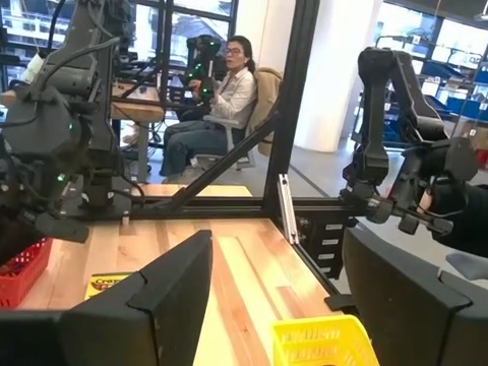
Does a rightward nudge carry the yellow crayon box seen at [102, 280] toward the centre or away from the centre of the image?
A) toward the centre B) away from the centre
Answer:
A)
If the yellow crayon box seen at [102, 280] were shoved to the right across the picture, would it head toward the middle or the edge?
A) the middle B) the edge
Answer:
A)
